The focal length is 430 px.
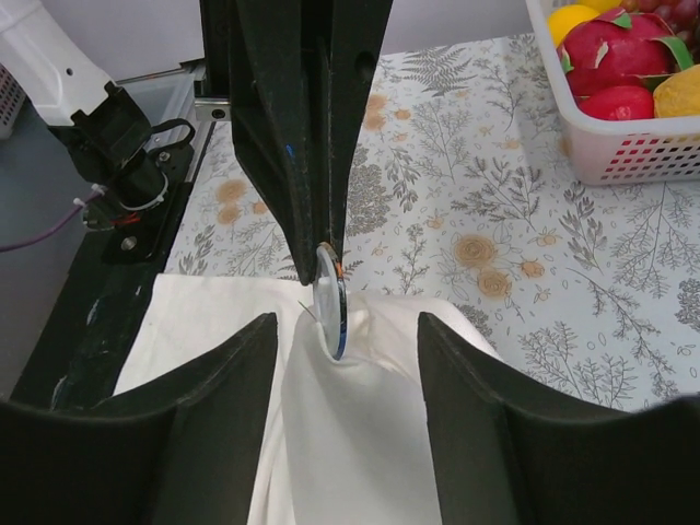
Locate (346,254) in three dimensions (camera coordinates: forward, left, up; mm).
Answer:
(444, 4, 13)

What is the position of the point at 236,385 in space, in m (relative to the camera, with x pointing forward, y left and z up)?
(0.094, 0.025, -0.026)

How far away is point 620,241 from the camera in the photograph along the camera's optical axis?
393 mm

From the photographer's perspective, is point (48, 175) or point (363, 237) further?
point (48, 175)

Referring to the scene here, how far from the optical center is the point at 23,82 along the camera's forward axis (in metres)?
0.392

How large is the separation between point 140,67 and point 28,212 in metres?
0.325

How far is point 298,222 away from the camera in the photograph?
6.28 inches

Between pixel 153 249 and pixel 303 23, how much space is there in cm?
41.2

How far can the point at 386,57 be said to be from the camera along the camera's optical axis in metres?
0.639

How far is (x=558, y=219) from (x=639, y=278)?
8.9cm

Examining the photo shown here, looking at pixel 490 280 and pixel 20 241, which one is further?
pixel 20 241

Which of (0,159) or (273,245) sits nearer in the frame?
(273,245)

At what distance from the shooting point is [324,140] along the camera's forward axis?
15.5 centimetres

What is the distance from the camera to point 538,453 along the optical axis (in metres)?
0.052

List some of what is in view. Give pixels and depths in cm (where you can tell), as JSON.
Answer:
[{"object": "brooch", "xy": [331, 304], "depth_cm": 14.7}, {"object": "shirt", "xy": [361, 416]}]

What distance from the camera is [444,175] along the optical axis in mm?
481

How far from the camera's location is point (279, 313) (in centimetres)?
41.4

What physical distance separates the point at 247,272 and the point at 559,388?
310mm
